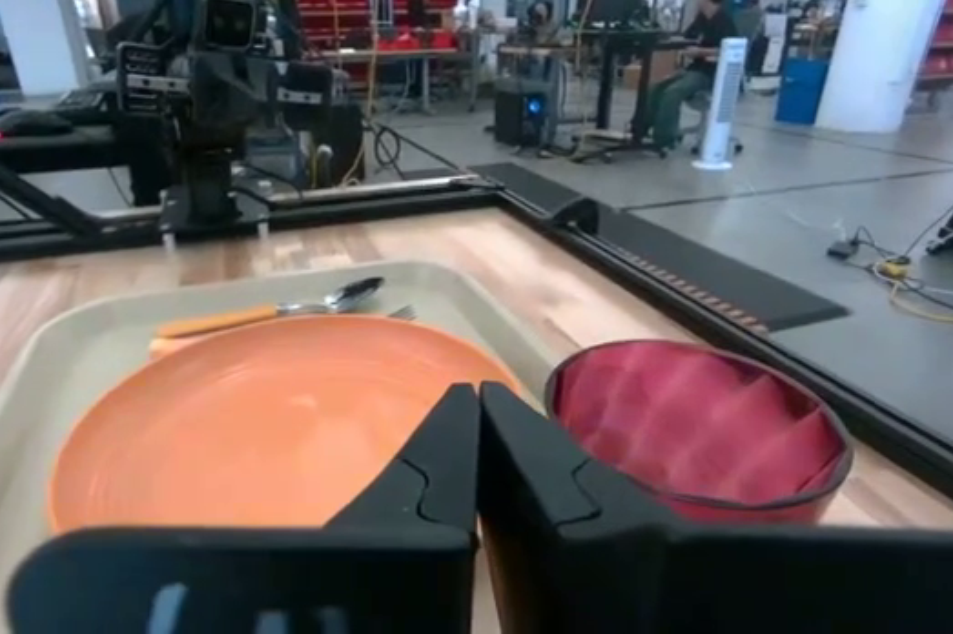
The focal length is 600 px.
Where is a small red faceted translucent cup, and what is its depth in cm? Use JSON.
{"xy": [693, 418], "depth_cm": 23.3}
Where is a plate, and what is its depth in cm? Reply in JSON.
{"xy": [252, 430], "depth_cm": 36.7}
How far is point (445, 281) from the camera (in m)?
0.569
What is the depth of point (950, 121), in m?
5.362
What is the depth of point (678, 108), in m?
4.751
